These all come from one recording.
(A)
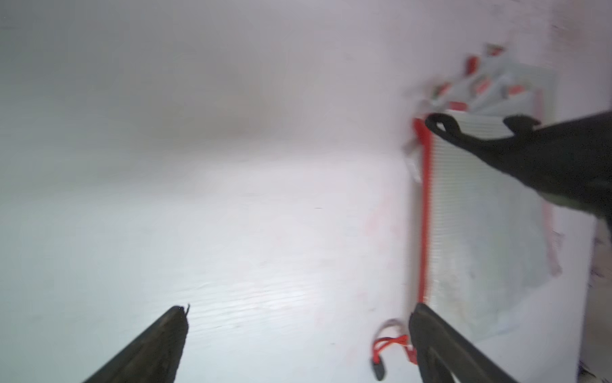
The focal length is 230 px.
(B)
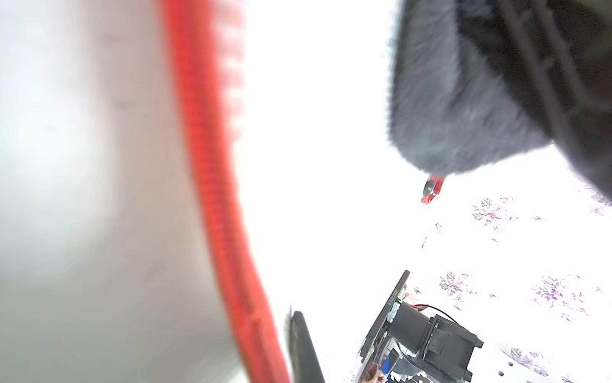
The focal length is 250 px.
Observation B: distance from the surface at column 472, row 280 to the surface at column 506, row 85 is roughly 31.2 in
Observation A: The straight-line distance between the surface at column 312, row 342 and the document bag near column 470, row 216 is 8.7 in.
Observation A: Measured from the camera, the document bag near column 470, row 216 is 10.6 in away.
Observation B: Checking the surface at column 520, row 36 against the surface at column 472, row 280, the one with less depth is the surface at column 520, row 36.
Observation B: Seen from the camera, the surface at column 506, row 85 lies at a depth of 3.7 in.
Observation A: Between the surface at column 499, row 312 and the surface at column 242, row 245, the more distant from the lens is the surface at column 499, row 312.
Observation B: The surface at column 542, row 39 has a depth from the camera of 3.4 in.
